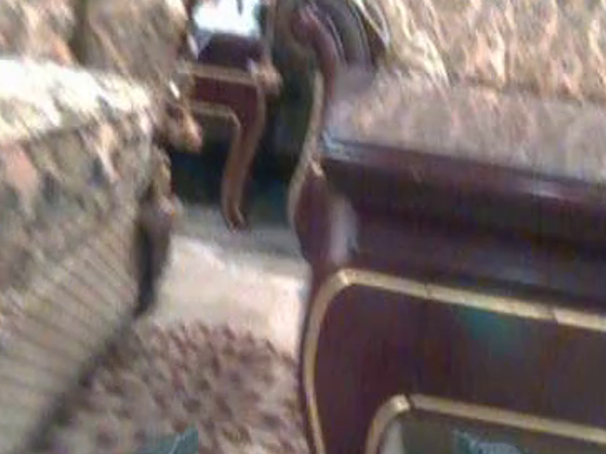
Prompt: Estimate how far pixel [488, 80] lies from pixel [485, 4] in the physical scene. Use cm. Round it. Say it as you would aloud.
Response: twenty-three centimetres

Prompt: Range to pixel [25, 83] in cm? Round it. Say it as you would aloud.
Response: eighty-two centimetres

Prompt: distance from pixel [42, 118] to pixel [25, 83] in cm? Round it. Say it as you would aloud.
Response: eleven centimetres

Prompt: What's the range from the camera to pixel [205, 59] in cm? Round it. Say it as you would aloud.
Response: one hundred eighty-two centimetres

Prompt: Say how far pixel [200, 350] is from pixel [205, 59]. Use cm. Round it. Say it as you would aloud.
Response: eighty-six centimetres

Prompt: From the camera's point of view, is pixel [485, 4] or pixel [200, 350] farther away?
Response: pixel [485, 4]

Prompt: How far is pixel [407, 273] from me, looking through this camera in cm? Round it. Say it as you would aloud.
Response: fifty-three centimetres

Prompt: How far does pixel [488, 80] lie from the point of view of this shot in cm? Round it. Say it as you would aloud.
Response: two hundred twenty centimetres

